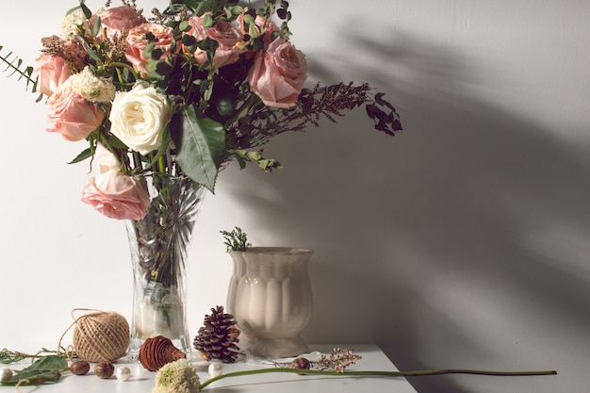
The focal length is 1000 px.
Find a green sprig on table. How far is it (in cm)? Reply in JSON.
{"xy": [371, 373], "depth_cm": 124.2}
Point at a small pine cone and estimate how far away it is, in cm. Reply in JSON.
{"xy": [218, 336], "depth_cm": 129.6}
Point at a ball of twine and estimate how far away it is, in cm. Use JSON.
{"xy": [101, 336], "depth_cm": 127.7}
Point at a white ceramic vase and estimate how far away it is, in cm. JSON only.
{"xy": [271, 299], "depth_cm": 130.2}
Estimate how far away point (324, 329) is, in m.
1.470
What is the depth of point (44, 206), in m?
1.457
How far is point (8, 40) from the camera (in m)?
1.455
